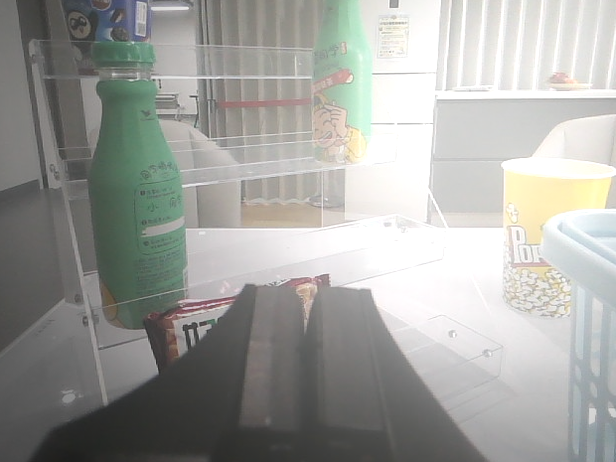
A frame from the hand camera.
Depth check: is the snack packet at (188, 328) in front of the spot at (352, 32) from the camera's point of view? yes
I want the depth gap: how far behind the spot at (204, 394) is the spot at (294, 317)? 3.1 centimeters
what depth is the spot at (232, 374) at 7.9 centimeters
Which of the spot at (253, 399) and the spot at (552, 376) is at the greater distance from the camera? the spot at (552, 376)
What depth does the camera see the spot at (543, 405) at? 44.2 centimeters
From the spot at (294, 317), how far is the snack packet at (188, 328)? 24.6 centimeters
